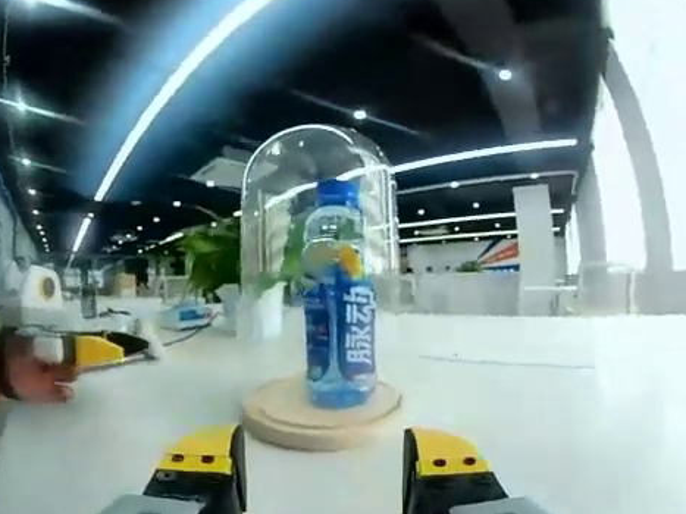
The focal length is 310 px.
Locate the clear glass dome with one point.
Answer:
[310, 198]

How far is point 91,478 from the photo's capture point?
0.11 m

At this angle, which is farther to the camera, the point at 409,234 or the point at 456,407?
the point at 409,234

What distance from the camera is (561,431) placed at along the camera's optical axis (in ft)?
0.60

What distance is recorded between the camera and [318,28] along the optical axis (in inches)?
81.65

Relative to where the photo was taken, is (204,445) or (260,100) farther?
(260,100)

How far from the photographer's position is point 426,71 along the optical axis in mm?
2592

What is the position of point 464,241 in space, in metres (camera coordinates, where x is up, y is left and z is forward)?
(0.270, -1.969, 4.765)

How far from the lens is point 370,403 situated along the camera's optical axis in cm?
26.8

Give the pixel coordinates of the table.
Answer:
(607, 419)

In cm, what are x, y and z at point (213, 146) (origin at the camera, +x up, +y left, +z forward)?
(146.2, 163.9, 359.8)

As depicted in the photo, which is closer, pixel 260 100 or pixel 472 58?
pixel 472 58

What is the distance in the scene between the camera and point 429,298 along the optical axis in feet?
4.07

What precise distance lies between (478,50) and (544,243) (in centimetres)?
309.7

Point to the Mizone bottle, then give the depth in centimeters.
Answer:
[338,295], 26.3 centimeters

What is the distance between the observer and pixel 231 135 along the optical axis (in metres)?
3.45

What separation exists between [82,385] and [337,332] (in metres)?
0.35

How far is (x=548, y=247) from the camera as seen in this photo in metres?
4.04

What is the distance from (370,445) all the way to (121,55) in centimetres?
312.5

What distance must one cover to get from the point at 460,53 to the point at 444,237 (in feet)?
9.87
